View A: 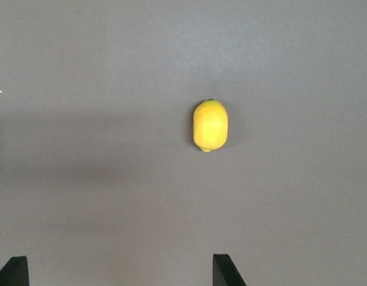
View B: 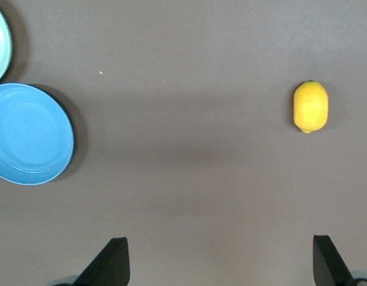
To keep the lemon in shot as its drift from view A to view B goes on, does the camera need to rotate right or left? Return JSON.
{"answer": "right"}
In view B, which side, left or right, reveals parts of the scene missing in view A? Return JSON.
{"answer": "left"}
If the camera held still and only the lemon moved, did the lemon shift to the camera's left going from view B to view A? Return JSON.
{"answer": "yes"}
